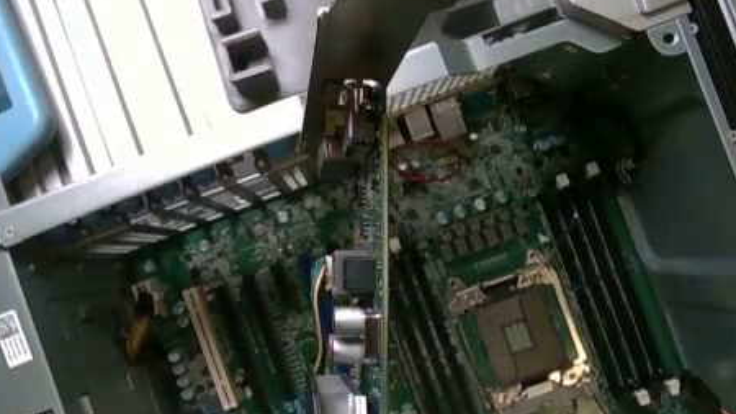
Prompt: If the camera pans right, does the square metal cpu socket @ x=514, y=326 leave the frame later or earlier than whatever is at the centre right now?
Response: later

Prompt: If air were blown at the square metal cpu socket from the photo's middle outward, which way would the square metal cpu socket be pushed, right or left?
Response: right

